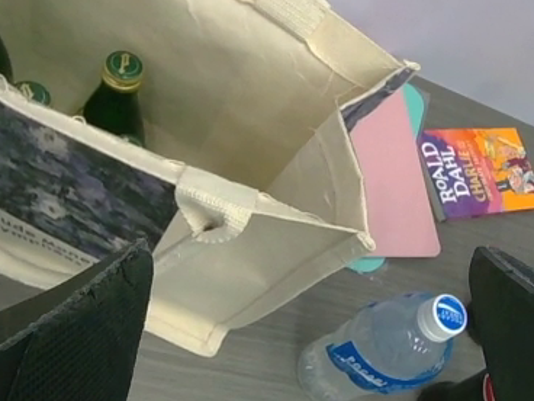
> From the wrist camera's view, which side of the blue-capped bottle near (393,346) faces away from the gripper: right or left? Format: JSON
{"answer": "right"}
> Going to the blue-capped bottle near (393,346) and then back again, does the gripper move rightward first, in the camera's view? Format: JSON
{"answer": "yes"}
